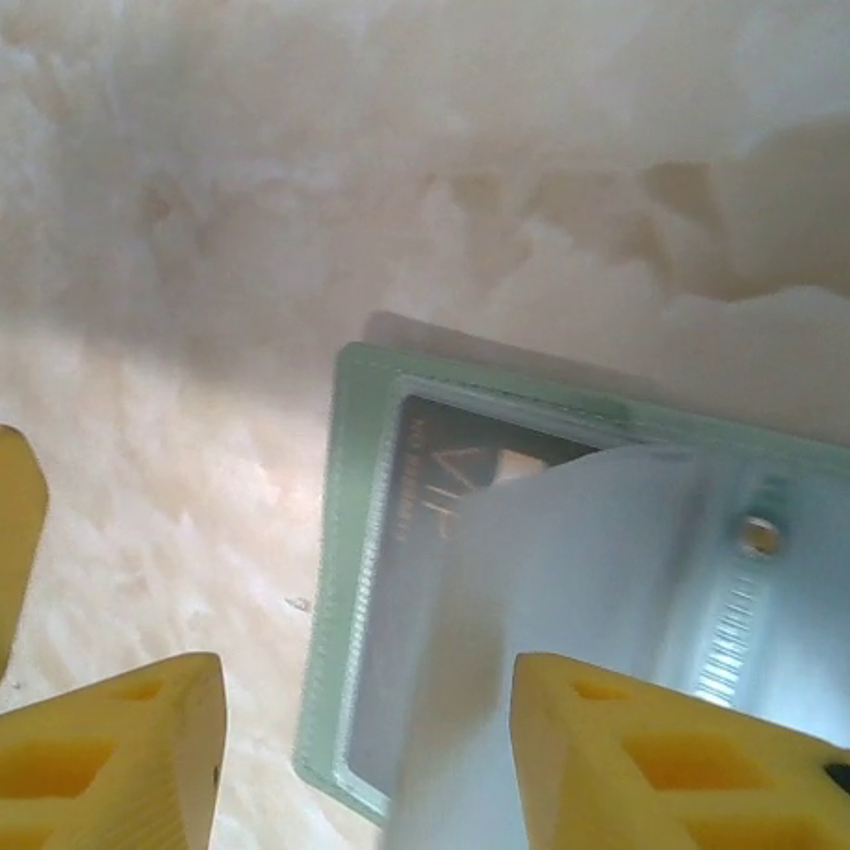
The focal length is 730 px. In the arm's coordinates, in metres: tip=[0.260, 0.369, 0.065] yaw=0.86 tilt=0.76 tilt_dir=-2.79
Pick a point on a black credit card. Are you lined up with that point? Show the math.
Black credit card: pixel (451, 451)
Going straight down, the gripper lands at: (537, 587)
Gap right in the image: about -0.022 m
Gap up in the image: about 0.021 m
Image right, in the arm's axes = (cos(yaw), sin(yaw)) = (cos(0.86), sin(0.86)) = (0.652, 0.758)
Image up, in the arm's axes = (-sin(yaw), cos(yaw)) = (-0.758, 0.652)
Move = gap right * image right + gap up * image up = -0.022 * (0.652, 0.758) + 0.021 * (-0.758, 0.652) = (-0.030, -0.003) m
Target = tip + move = (0.260, 0.369) + (-0.030, -0.003) = (0.230, 0.366) m
Length of the move = sqrt((-0.030)^2 + (-0.003)^2) = 0.030 m
Lined up (within 0.02 m)? 0.030 >= 0.02, so no
